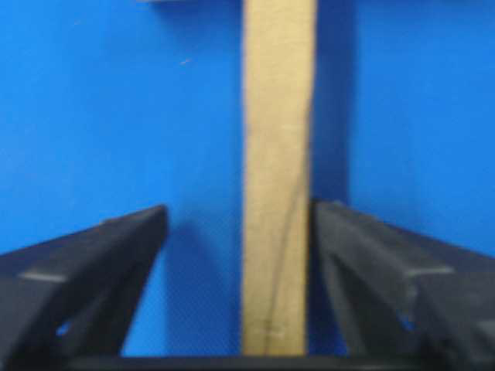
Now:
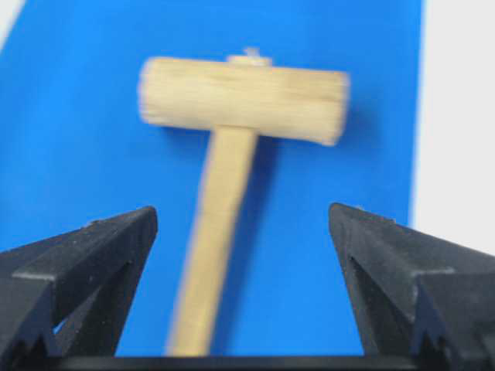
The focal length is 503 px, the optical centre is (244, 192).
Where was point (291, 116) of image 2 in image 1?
out of view
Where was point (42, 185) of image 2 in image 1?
out of view
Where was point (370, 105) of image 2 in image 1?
out of view
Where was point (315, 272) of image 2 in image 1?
[435, 204]
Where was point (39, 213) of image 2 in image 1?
out of view
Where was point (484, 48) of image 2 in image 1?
out of view
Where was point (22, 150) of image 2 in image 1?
out of view
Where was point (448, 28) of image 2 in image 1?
out of view
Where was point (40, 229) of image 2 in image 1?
out of view
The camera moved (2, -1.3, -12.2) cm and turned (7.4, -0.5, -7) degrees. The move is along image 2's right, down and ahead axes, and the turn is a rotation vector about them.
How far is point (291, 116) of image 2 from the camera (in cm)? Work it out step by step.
In image 1: out of view, so can't triangulate
Estimated depth: about 28.6 cm
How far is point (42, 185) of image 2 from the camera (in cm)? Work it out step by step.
In image 1: out of view, so can't triangulate
Estimated depth: about 31.1 cm
